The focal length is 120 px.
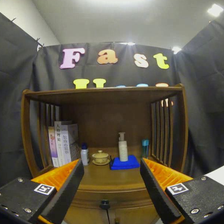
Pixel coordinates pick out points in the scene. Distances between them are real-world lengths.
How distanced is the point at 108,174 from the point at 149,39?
277.1 centimetres

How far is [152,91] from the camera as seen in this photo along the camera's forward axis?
360 mm

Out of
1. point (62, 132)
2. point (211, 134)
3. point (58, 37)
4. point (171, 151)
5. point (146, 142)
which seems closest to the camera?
point (171, 151)

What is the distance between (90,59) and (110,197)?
1.219 metres

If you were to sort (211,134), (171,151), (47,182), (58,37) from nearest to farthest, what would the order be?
(47,182) < (171,151) < (211,134) < (58,37)

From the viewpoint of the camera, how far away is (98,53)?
1076mm

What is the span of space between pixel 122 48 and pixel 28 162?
4.201 feet

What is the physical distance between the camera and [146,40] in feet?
6.918

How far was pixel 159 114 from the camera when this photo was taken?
55.7cm

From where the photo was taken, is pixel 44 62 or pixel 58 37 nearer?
pixel 44 62

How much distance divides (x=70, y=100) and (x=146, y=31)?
2.460 metres

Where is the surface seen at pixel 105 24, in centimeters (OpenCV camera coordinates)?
(-12.5, -202.1, 180.4)

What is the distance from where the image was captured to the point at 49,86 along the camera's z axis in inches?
41.83

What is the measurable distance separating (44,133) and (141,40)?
269.2cm

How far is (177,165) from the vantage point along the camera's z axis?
0.351m

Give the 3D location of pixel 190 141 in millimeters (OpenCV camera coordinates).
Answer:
(782, 338, 989)

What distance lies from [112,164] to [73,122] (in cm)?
35.2

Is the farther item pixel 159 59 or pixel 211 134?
pixel 159 59

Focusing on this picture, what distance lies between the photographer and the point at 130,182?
38.7cm

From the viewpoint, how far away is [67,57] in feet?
3.559

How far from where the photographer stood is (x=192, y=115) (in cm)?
100.0

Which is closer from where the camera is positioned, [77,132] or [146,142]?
[146,142]

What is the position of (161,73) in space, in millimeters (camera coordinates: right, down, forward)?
(479, -431, 1055)
